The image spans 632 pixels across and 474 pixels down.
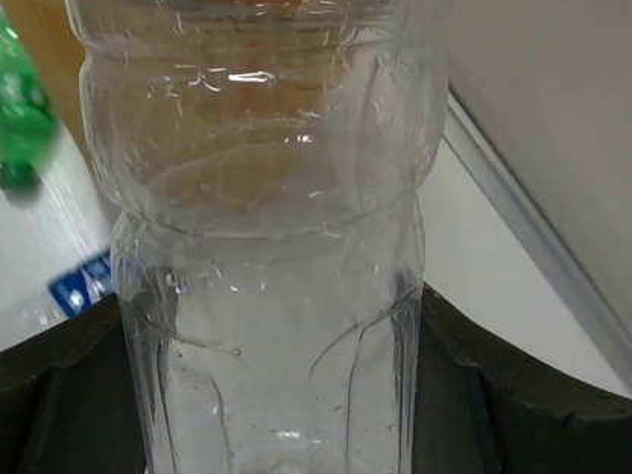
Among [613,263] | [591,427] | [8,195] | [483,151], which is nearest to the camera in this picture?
[591,427]

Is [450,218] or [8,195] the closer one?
[8,195]

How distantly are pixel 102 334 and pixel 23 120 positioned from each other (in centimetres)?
48.3

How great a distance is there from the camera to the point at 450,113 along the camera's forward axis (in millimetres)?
655

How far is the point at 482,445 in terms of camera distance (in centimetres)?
7.2

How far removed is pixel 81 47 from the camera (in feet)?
1.06

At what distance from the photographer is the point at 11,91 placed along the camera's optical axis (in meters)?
0.51

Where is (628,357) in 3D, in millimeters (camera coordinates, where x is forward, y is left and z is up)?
(607, -313, -121)

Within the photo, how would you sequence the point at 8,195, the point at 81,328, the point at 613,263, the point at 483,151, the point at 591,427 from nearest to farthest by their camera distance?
the point at 591,427, the point at 81,328, the point at 8,195, the point at 613,263, the point at 483,151

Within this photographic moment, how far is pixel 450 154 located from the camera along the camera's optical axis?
2.092 ft

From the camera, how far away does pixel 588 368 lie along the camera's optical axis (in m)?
0.59

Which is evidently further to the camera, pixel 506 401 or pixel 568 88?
pixel 568 88

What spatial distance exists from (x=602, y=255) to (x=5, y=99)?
58.0 centimetres

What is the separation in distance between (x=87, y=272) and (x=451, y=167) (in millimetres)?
377

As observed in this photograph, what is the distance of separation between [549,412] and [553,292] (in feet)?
1.94

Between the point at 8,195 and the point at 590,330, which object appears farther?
the point at 590,330

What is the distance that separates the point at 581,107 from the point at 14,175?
1.654 feet

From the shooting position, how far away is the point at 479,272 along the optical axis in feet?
1.97

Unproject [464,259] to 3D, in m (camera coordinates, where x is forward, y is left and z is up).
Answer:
(0.602, -0.148, -0.022)

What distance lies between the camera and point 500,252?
24.13 inches

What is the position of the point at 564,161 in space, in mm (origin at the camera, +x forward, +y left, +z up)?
(578, -241, 73)

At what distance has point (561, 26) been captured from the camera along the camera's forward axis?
1.656ft

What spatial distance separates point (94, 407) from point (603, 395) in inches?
2.85
